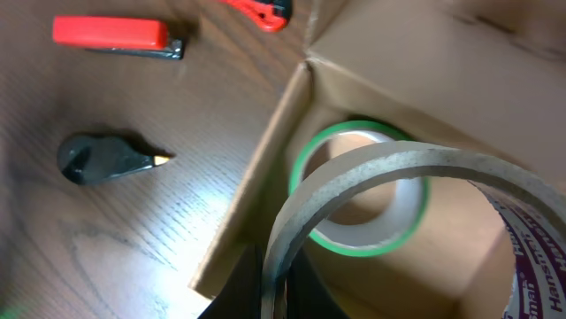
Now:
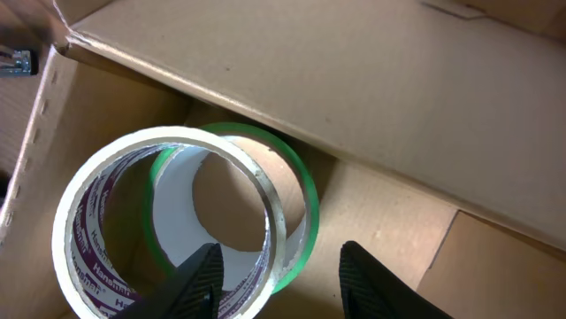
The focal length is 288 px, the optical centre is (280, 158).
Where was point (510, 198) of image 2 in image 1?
out of view
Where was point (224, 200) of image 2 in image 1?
hidden
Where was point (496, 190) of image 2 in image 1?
out of view
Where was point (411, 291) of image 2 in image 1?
on the gripper
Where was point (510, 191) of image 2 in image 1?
out of view
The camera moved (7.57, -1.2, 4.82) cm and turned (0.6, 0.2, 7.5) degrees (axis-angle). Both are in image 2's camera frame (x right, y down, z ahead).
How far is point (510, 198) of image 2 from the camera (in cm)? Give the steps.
Same point in image 1: out of view, so can't triangulate
Depth by eye ≈ 8.2 cm
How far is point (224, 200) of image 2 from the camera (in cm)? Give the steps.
Same point in image 1: hidden, so can't triangulate
Depth by eye ≈ 19.0 cm
